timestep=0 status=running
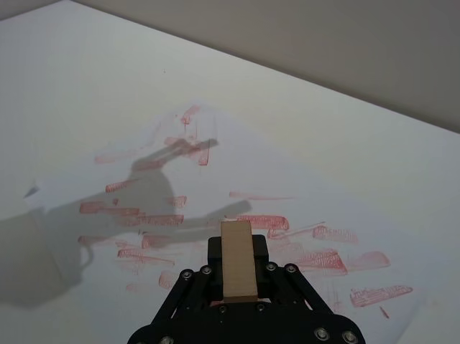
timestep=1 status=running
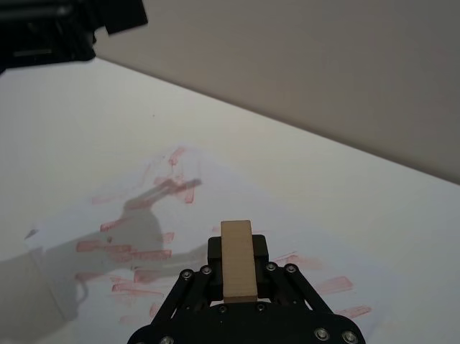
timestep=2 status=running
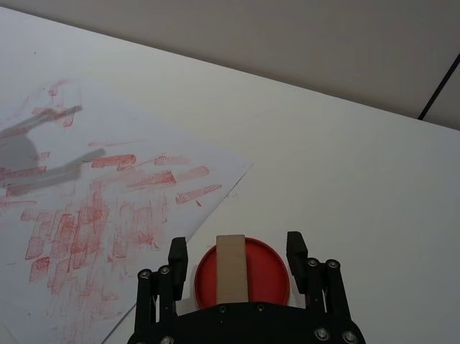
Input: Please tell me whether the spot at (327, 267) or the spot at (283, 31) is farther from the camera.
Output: The spot at (283, 31) is the farther one.
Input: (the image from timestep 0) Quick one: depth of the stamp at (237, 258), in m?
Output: Roughly 0.144m.
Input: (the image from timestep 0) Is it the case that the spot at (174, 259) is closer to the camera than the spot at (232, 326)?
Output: no
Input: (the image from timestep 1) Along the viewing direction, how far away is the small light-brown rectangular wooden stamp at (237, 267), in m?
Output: Maybe 0.142m.
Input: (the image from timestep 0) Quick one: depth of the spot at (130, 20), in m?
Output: About 0.530m from the camera.
